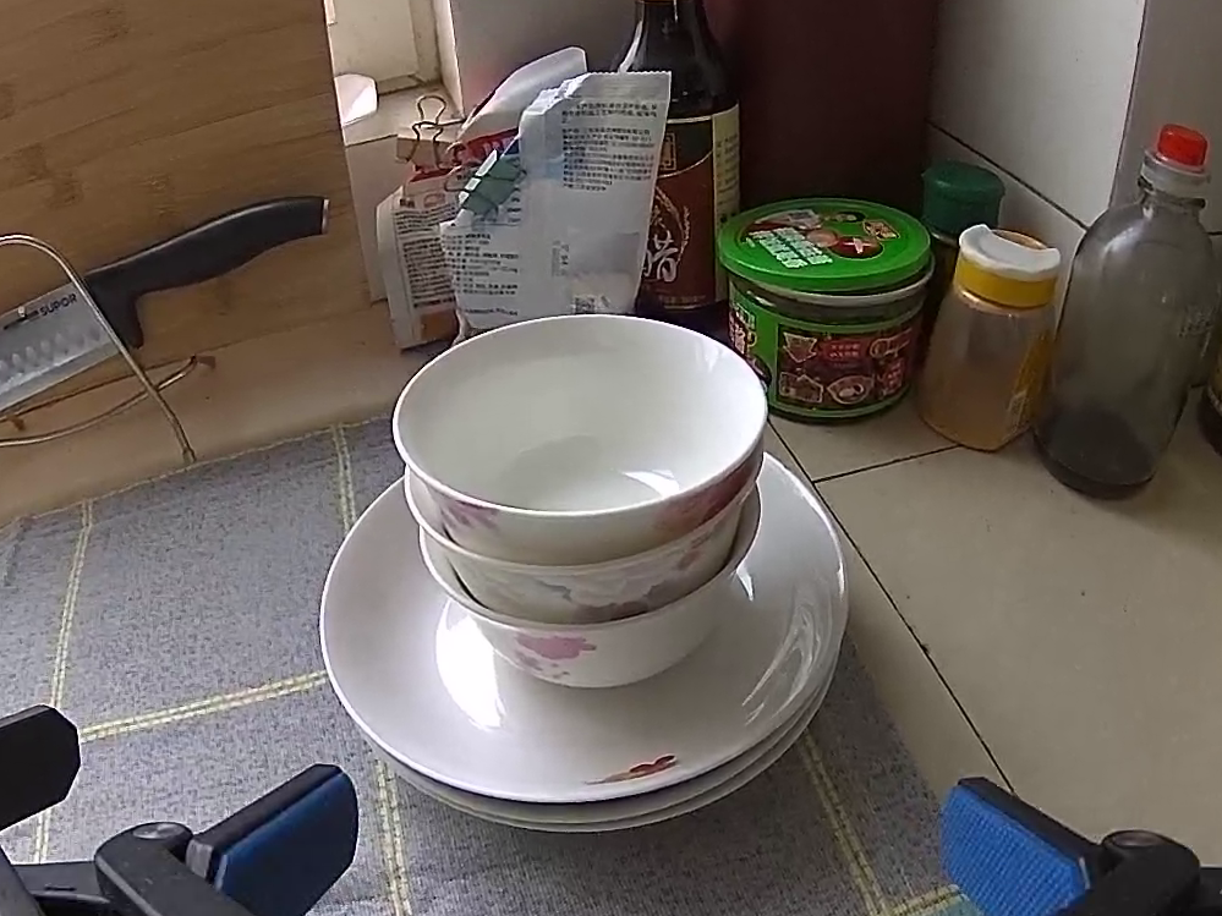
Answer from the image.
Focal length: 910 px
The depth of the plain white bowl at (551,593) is 245 millimeters.
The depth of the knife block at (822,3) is 378 millimeters.
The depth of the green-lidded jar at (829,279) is 375 millimeters.
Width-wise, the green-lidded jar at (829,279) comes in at 90 millimeters.
